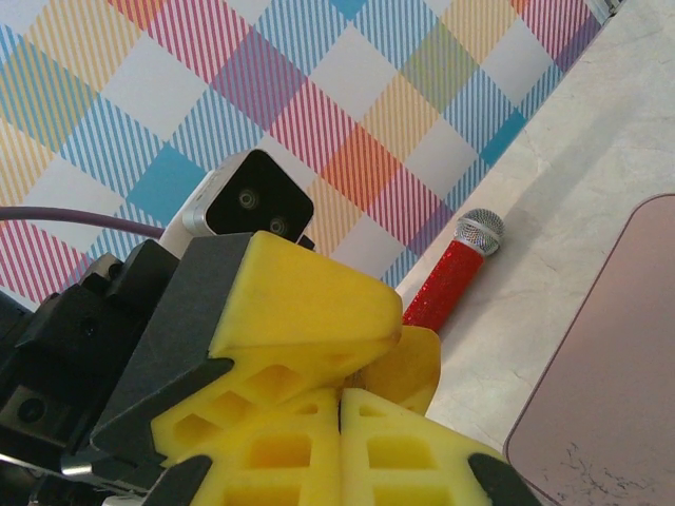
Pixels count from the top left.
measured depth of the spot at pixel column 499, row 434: 31.8 cm
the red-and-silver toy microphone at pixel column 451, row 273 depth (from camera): 42.4 cm
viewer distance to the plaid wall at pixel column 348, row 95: 54.4 cm
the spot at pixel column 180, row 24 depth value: 47.7 cm
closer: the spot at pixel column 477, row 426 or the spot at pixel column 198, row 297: The spot at pixel column 198, row 297
